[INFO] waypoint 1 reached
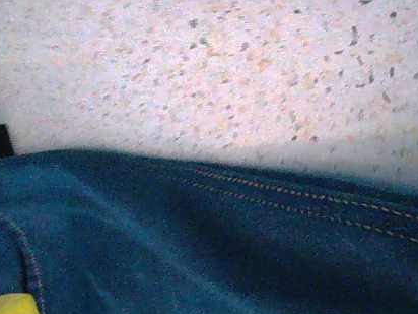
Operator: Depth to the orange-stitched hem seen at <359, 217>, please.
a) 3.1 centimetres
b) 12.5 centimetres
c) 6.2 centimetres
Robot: b
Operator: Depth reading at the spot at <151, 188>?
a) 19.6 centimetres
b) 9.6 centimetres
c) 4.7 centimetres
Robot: a
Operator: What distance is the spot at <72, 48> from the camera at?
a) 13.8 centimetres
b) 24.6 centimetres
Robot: b
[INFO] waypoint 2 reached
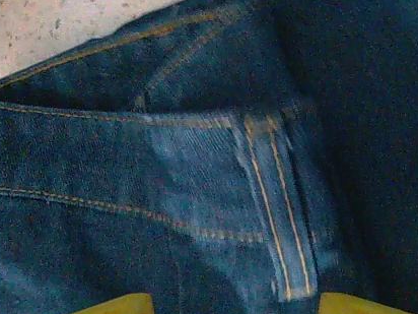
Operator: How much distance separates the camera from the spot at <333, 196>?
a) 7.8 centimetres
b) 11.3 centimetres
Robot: b
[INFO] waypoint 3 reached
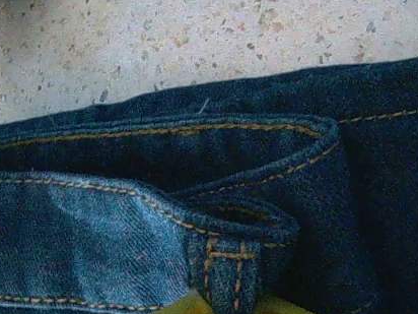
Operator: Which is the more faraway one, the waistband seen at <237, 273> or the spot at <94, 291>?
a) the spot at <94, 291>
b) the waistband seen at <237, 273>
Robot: a
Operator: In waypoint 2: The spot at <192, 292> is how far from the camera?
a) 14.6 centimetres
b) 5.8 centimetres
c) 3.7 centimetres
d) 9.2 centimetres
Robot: a
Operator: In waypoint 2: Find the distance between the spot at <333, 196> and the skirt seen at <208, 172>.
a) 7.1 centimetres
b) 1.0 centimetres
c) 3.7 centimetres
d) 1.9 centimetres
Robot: c
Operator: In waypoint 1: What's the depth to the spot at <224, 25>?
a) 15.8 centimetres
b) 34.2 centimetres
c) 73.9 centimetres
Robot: a
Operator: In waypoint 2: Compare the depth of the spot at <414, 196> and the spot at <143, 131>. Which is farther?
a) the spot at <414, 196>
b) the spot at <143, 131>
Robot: b
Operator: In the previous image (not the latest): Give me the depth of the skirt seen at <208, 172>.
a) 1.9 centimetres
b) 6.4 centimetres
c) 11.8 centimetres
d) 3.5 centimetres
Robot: c
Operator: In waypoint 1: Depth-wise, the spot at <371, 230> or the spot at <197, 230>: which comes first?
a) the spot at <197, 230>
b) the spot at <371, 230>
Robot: b
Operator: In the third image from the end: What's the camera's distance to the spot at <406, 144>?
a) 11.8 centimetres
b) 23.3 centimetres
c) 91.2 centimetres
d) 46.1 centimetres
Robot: a
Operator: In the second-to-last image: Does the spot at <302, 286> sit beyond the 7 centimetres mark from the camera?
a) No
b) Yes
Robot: b
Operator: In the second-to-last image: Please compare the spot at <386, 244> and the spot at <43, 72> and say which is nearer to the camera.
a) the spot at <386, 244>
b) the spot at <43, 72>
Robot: a
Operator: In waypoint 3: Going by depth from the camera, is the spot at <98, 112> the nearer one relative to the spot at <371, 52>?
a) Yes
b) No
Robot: b
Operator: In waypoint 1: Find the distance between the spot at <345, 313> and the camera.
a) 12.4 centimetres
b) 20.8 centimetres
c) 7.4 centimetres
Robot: a
